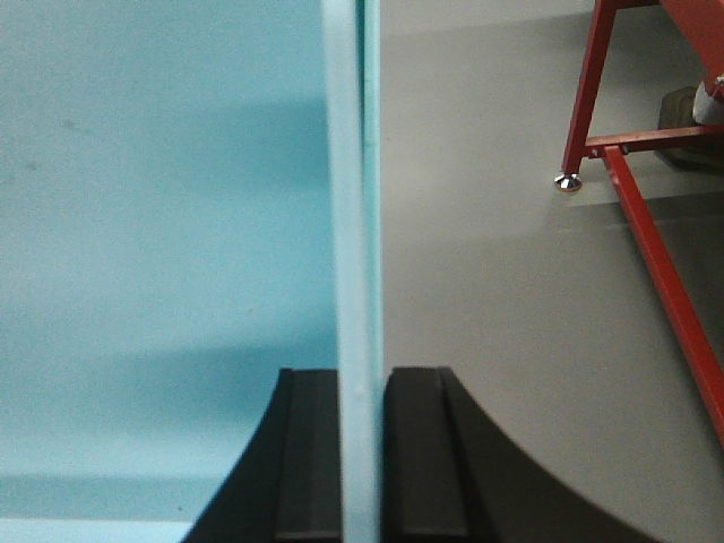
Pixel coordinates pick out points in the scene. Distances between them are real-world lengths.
**Question:** Now find how far point 92,380 is from point 485,303.
**Answer:** 51.7 in.

**Question:** Give me the range from the camera to point 334,123.
**Answer:** 3.5 in.

**Question:** Which sits in front relative to the camera, point 264,111 or point 502,231?
**Answer:** Point 264,111.

**Question:** I need to know if point 364,367 is closer than 6 in to the camera. (Y/N)
**Answer:** Y.

**Question:** Depth to point 485,303, please.
**Answer:** 57.4 in.

**Question:** If you stretched a string from point 334,123 straight to point 80,381, how long would it be?
**Answer:** 7.1 in.

**Question:** What depth does the camera see point 80,381 at?
**Answer:** 8.6 in.

**Question:** What's the camera depth reading for point 92,380?
**Answer:** 8.6 in.

